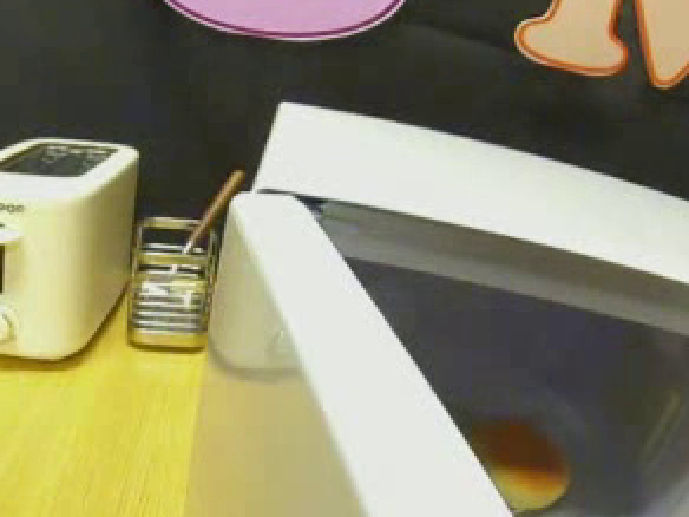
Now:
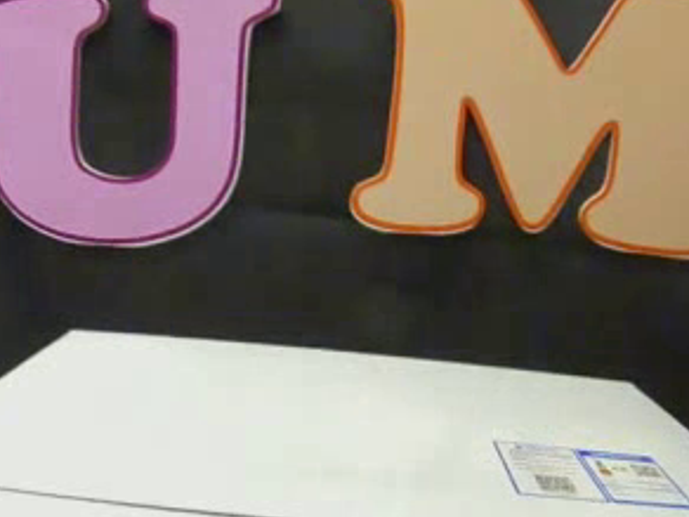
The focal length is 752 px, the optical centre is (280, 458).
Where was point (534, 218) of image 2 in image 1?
[664, 76]
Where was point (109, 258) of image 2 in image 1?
[262, 48]
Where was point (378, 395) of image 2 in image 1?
[600, 198]
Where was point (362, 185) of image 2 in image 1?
[528, 21]
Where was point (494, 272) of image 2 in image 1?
[613, 117]
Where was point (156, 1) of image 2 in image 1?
out of view
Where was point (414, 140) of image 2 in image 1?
out of view
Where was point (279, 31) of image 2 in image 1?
out of view
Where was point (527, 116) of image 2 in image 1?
out of view
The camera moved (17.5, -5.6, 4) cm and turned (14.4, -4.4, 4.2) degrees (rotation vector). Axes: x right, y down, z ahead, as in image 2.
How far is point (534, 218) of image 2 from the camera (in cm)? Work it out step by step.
In image 1: (664, 76)
Lens distortion: too large to triangulate
Estimated depth ≈ 61.7 cm
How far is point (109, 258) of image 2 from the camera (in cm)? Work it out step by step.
In image 1: (262, 48)
Lens distortion: too large to triangulate
Estimated depth ≈ 69.2 cm
